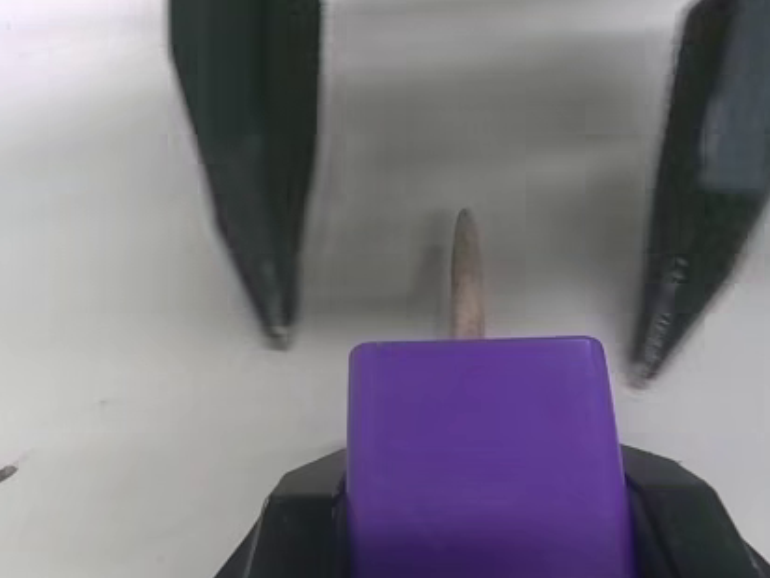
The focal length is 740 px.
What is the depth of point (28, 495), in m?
0.103
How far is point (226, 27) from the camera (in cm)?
9.0
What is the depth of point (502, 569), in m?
0.070
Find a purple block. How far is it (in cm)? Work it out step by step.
Position in the image: (493, 461)
Edge pixels: (347, 477), (621, 467)
Apparent size = √((621 - 347)² + (477 - 467)²) = 274 px
Physical size ≈ 2.8 cm
Distance = focal length × physical size / apparent size = 740 × 2.8 / 274 = 7.6 cm
